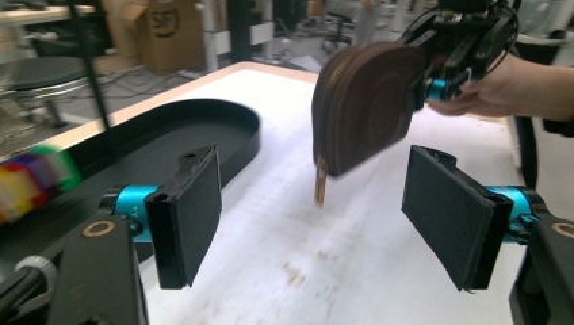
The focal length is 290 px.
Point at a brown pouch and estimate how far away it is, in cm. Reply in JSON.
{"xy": [370, 90], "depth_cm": 20.0}
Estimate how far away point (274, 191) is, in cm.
30.6
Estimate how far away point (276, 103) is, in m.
0.496
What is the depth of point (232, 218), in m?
0.272
